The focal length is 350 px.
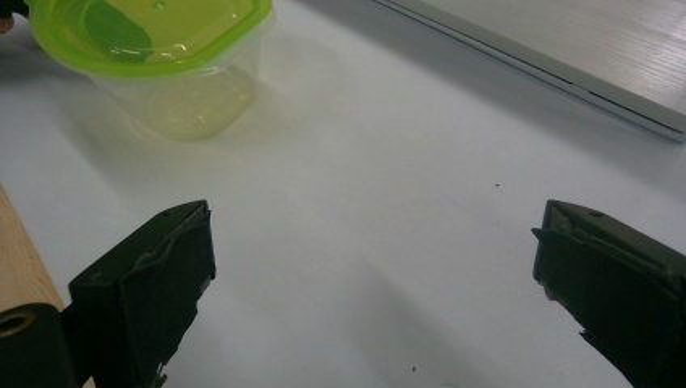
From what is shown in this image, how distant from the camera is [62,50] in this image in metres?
0.172

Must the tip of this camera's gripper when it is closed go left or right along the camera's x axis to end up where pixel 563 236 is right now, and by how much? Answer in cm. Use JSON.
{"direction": "right", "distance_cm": 4.2}

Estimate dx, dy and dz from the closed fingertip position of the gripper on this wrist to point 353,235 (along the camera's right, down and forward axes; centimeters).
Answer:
(-0.4, 1.3, 5.4)

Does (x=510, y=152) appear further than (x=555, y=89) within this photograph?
No

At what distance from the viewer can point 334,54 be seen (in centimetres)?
24.0

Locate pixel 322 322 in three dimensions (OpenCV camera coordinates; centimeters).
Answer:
(-0.8, 5.3, 14.5)

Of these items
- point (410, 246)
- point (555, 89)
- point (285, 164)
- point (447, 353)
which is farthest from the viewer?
point (555, 89)

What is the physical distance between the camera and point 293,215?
0.172 meters

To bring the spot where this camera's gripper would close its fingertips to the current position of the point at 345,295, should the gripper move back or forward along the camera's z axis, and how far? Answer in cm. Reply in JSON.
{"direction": "forward", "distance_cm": 3.8}

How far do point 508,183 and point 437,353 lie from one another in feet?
0.305

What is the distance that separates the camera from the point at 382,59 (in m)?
0.236

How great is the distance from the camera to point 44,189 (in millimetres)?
185

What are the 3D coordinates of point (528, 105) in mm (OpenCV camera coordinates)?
(111, -52, 208)

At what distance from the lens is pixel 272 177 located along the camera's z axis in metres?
0.186

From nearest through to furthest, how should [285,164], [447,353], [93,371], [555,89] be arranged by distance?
1. [93,371]
2. [447,353]
3. [285,164]
4. [555,89]

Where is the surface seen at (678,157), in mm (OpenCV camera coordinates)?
(177, -19, 185)

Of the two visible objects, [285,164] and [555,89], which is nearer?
[285,164]

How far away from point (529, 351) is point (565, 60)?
168mm

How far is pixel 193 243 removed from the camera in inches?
3.14

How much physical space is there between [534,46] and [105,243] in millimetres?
263

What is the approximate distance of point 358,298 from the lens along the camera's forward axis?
0.150m

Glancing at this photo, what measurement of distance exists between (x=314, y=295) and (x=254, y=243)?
3.8 cm

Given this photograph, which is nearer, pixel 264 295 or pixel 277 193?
pixel 264 295

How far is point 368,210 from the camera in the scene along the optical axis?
173 millimetres

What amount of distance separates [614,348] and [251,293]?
0.411ft

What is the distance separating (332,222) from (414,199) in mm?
43

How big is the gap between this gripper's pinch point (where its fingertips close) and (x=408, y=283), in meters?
0.055
